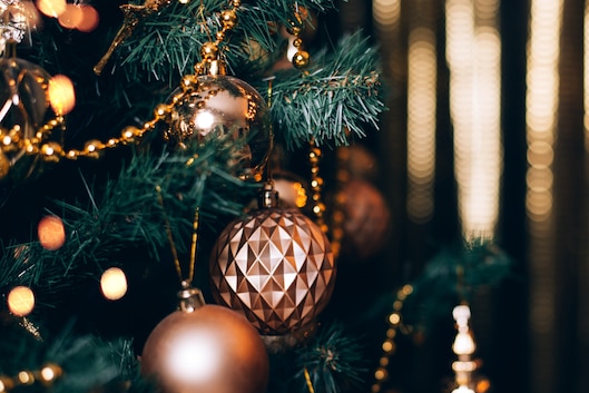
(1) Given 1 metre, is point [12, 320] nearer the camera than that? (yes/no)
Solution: yes
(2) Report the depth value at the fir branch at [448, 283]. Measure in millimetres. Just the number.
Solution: 704
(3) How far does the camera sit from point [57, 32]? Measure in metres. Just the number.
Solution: 0.560
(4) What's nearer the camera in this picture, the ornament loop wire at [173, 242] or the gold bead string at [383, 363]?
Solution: ornament loop wire
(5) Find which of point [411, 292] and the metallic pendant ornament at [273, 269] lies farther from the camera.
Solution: point [411, 292]
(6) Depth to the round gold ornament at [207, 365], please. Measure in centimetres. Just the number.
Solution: 50.8
